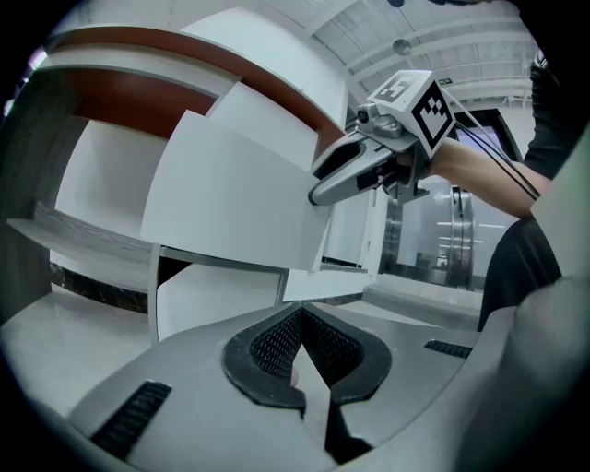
What depth would a depth sensor at the camera report for pixel x=399, y=214?
A. 158.7 centimetres
B. 259.9 centimetres
A. 158.7 centimetres

What depth would a depth sensor at the camera report for pixel x=288, y=115?
A. 22.2 centimetres
B. 47.3 centimetres
A. 22.2 centimetres

What depth would a depth sensor at the camera report for pixel x=235, y=284?
A. 44.6 centimetres
B. 204.2 centimetres
C. 95.4 centimetres
D. 20.8 centimetres
D. 20.8 centimetres

